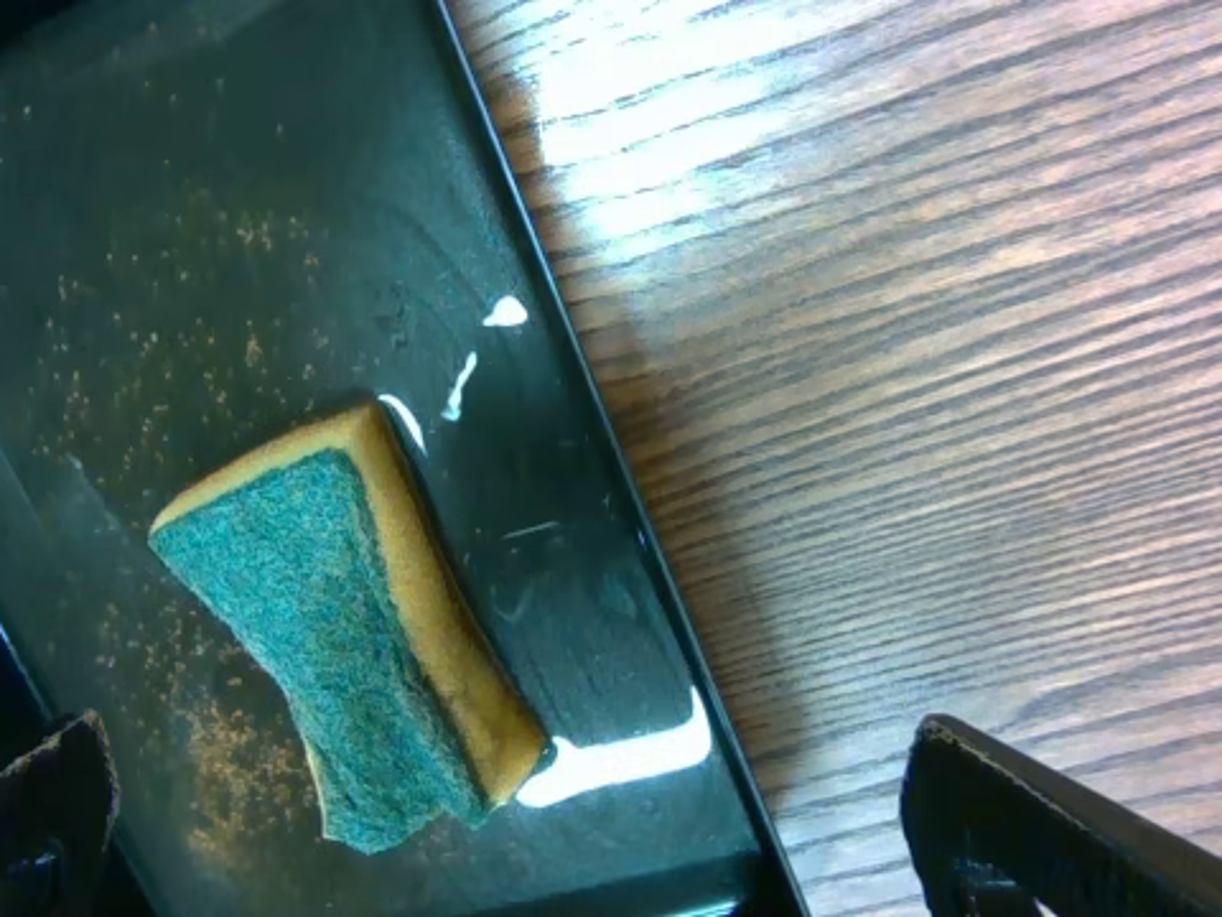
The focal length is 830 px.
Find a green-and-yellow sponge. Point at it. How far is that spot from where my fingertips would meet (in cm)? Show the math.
Where the fingertips would meet: at (502, 759), depth ≈ 9.5 cm
Green-and-yellow sponge: at (347, 640), depth ≈ 17.7 cm
Ahead = object depth - fingertip depth = 17.7 - 9.5 = 8.2 cm
Right of the fingertips ≈ -3.3 cm
Down from the fingertips ≈ 0.5 cm
Total distance = √(ahead² + right² + down²) = √(8.2² + (-3.3)² + 0.5²) = 8.9 cm
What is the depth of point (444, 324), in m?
0.18
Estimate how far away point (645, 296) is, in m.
0.18
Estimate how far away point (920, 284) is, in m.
0.17
